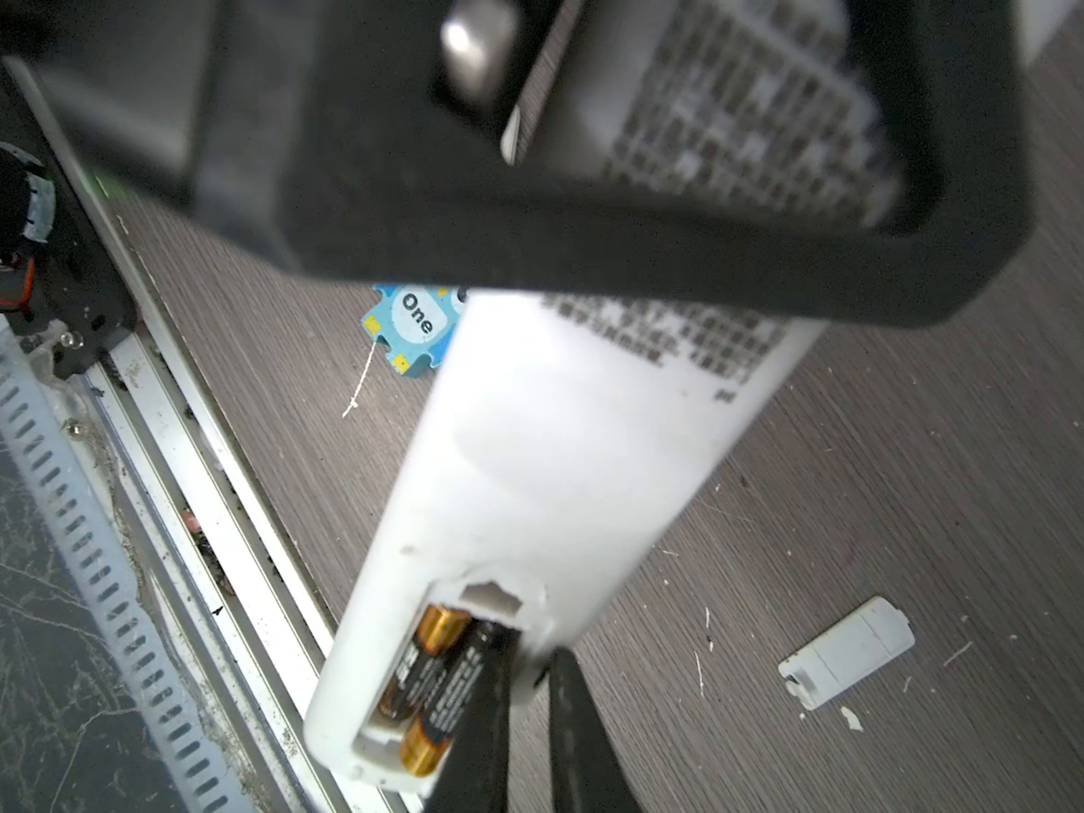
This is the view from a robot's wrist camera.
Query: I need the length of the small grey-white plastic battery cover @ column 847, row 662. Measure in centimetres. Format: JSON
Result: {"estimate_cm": 6.5}
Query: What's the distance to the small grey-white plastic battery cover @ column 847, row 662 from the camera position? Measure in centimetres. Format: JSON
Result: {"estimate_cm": 22.0}
